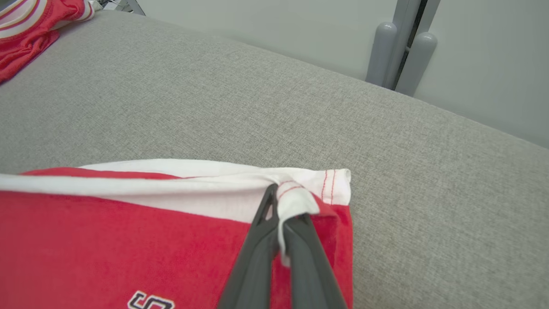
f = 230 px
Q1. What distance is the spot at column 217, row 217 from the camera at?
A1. About 5.5 inches.

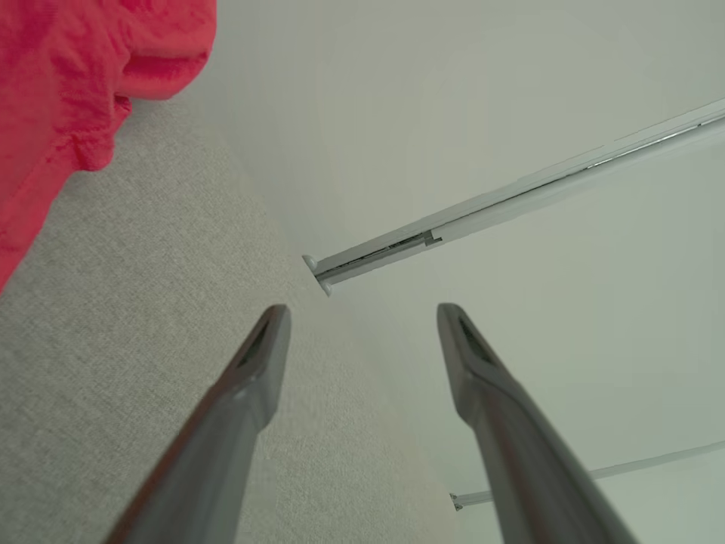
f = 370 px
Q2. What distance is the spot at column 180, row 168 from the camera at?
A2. About 10.8 inches.

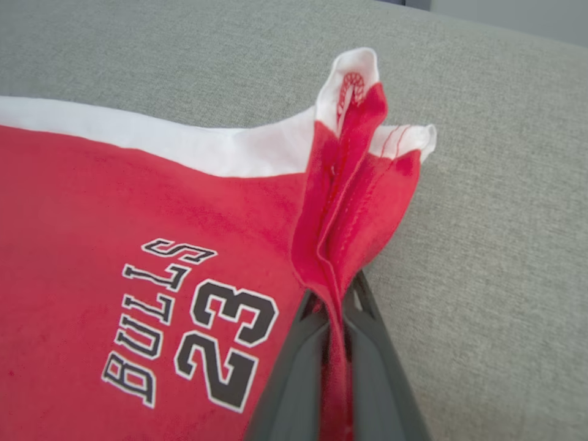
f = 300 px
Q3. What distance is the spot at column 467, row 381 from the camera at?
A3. About 4.1 inches.

